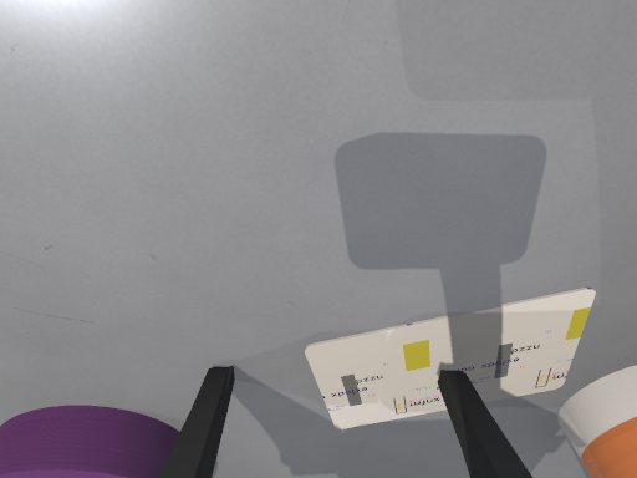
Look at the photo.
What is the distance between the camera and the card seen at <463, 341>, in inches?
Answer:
roughly 4.4 in
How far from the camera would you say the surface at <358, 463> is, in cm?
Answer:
roughly 16.1 cm
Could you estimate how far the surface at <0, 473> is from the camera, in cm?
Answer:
roughly 10.2 cm
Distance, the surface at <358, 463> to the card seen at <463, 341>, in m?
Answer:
roughly 0.089 m
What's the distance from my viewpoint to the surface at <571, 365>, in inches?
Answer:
roughly 5.0 in
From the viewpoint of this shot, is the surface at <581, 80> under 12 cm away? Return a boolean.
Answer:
true
